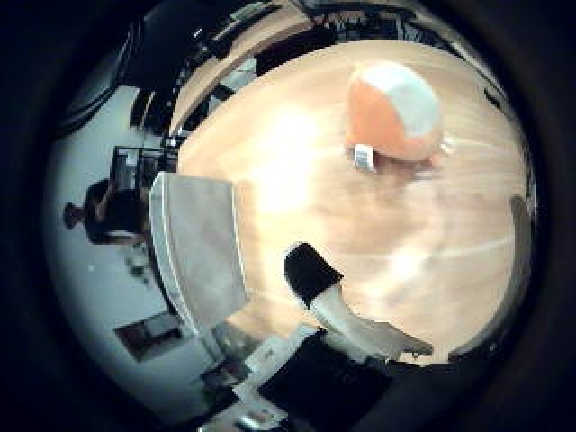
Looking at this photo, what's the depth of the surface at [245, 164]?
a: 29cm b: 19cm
a
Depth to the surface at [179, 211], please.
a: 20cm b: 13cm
a
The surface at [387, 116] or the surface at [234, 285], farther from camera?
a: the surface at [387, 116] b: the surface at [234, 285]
b
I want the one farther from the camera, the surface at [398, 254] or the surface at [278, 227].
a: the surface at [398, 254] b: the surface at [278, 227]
b
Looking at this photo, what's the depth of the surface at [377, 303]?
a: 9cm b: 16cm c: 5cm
b
